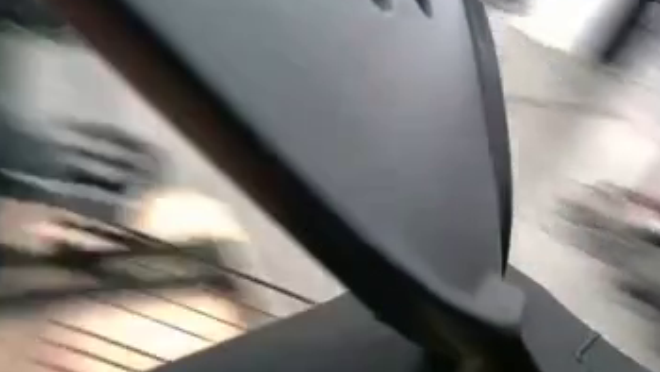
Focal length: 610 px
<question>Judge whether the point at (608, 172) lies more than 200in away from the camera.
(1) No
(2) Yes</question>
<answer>(1) No</answer>
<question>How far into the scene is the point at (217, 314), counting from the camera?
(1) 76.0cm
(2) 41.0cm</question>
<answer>(1) 76.0cm</answer>
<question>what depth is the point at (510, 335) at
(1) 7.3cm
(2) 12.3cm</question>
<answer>(1) 7.3cm</answer>
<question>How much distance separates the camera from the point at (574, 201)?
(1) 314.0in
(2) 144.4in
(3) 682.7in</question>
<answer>(2) 144.4in</answer>
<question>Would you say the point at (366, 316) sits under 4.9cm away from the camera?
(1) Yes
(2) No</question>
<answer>(2) No</answer>
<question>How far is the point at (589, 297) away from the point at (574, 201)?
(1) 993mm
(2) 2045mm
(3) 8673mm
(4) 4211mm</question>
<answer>(1) 993mm</answer>
